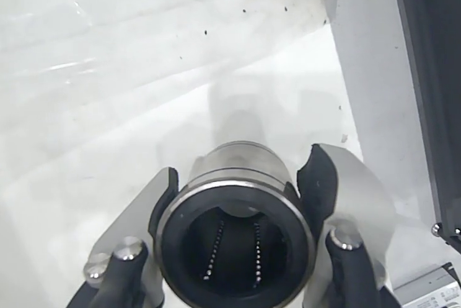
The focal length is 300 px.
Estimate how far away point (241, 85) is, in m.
0.145
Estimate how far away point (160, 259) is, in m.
0.095
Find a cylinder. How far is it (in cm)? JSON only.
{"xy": [243, 197], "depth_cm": 9.5}
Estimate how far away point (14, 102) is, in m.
0.157
